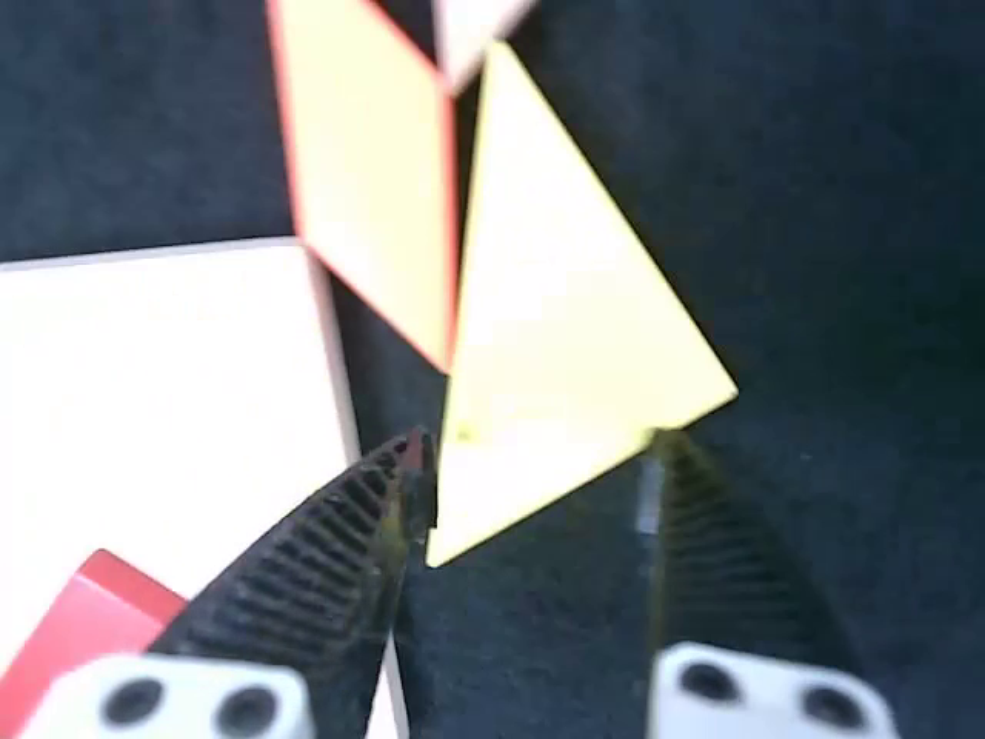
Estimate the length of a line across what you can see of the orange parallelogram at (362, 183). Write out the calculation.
Physical span ≈ 2.9 cm
Opposite edges: (291, 193), (456, 172)
Apparent span = √((456 − 291)² + (193 − 172)²) = 166 px
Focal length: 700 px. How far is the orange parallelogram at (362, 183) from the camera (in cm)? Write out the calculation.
Depth = focal length × physical span ÷ apparent span = 700 × 2.9 ÷ 166 = 12.2 cm
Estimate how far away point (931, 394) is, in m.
0.123
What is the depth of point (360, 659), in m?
0.089
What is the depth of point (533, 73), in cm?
11.0
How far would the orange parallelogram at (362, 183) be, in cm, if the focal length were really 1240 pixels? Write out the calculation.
Depth = focal length × physical span ÷ apparent span = 1240 × 2.9 ÷ 166 = 21.7 cm
